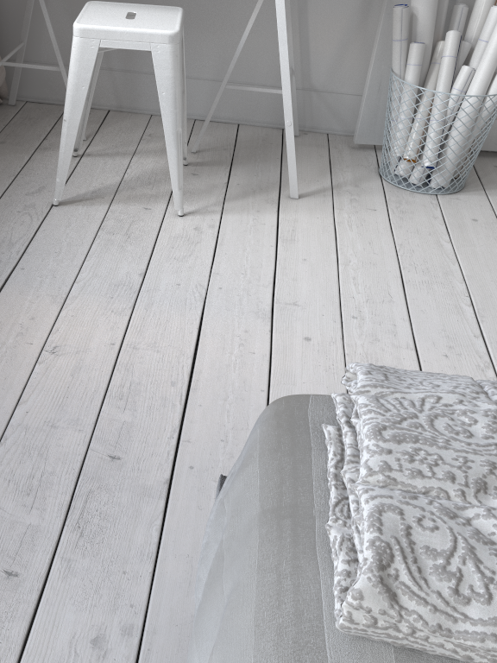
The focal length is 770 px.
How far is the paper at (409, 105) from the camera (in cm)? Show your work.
Opposite edges: (417, 42), (393, 169)
True size ~ 42.9 cm
Apparent size = sqrt((417 - 393)**2 + (169 - 42)**2) = 129 px
Distance = focal length * true size / apparent size = 770 * 42.9 / 129 = 256.1 cm
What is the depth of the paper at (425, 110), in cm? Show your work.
Opposite edges: (443, 41), (408, 162)
True size ~ 41.8 cm
Apparent size = sqrt((443 - 408)**2 + (162 - 41)**2) = 126 px
Distance = focal length * true size / apparent size = 770 * 41.8 / 126 = 255.4 cm
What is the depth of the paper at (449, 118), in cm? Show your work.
Opposite edges: (468, 66), (415, 185)
True size ~ 43.3 cm
Apparent size = sqrt((468 - 415)**2 + (185 - 66)**2) = 130 px
Distance = focal length * true size / apparent size = 770 * 43.3 / 130 = 256.5 cm
